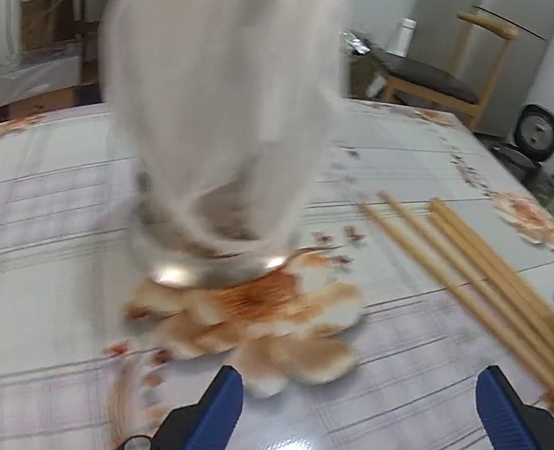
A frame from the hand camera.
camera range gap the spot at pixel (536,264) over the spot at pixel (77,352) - 0.106 m.
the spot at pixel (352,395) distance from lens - 0.166 m.
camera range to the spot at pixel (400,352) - 0.188 m.
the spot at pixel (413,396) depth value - 0.166 m.
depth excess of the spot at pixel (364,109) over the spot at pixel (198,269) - 0.277 m.
